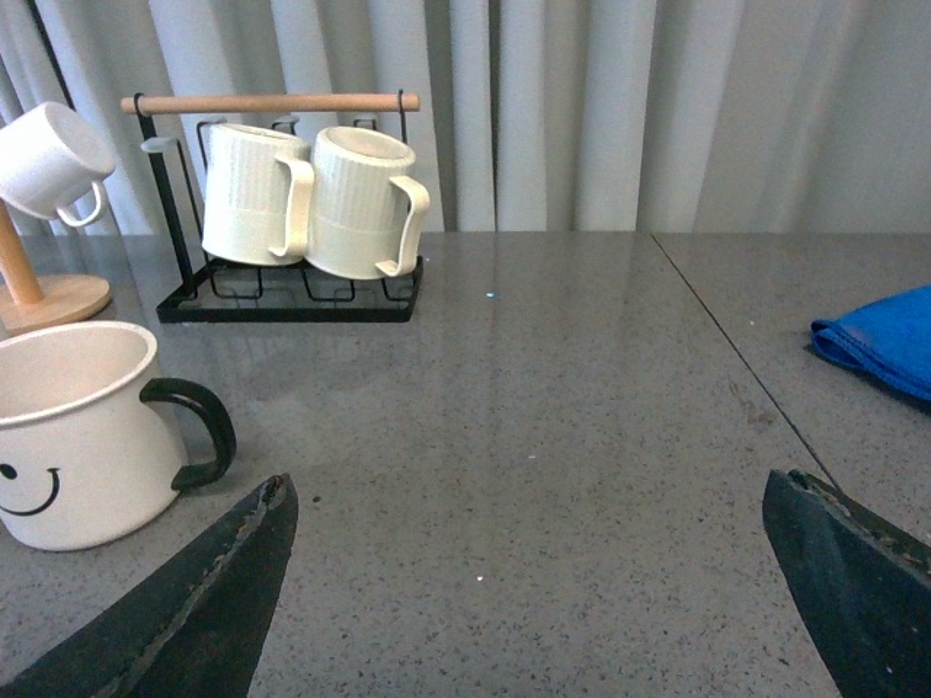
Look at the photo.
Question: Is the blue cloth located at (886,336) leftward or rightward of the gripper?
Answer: The blue cloth? right.

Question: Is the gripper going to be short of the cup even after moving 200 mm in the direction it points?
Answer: no

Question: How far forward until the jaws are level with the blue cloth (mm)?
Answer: Estimated 279 mm.

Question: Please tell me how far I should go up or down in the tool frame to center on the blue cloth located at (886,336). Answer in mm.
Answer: Move the gripper 119 mm down.

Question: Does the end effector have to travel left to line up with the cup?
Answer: yes

